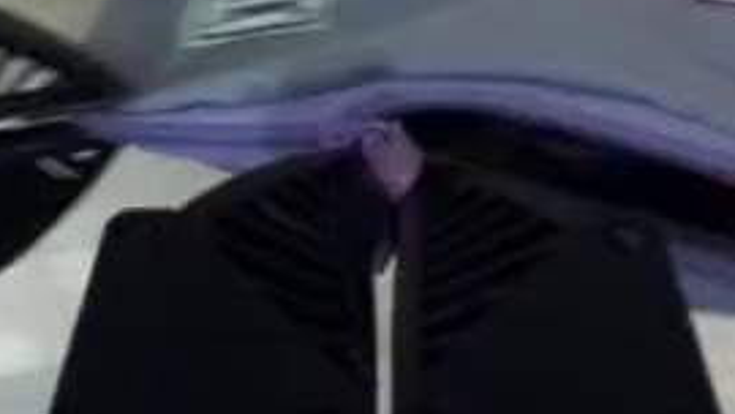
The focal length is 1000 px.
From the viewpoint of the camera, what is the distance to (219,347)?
132 millimetres

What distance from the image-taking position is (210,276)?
144 millimetres

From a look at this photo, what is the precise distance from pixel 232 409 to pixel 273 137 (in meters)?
0.104

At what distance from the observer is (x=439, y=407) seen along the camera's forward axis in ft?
0.405

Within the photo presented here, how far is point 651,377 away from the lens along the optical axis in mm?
126

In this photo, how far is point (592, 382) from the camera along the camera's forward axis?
125 mm

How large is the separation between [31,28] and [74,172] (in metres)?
0.036

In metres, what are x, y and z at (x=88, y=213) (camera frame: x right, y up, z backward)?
(-0.104, -0.002, -0.374)

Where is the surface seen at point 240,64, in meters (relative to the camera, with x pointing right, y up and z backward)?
(-0.030, 0.034, -0.234)

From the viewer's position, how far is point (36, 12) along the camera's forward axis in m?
0.342

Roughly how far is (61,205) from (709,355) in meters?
0.210

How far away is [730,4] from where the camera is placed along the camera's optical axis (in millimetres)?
250

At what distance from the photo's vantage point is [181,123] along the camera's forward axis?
0.227 meters

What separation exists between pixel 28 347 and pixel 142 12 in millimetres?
191

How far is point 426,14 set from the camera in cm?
22.6

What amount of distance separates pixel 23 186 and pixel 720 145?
6.13 inches

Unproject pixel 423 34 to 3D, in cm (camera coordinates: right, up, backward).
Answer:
(1.2, 3.9, -21.9)
